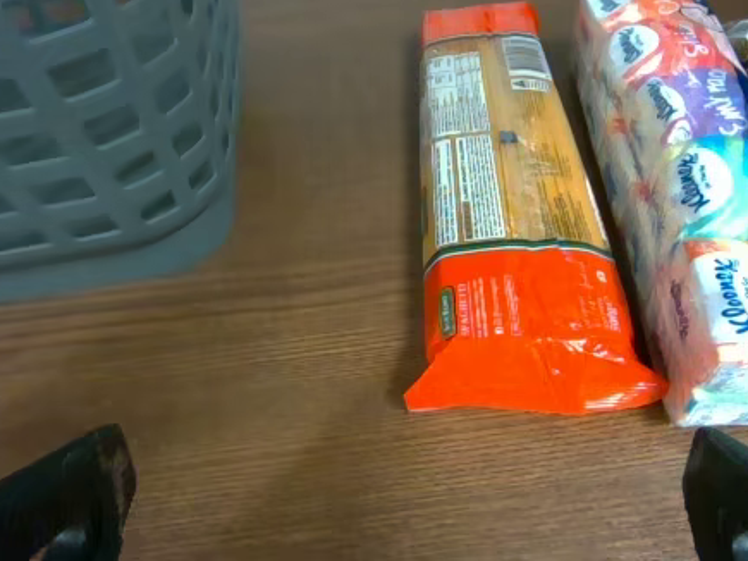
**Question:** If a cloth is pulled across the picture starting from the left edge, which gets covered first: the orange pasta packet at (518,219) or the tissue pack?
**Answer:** the orange pasta packet

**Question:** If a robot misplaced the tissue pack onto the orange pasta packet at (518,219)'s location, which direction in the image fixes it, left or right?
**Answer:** right

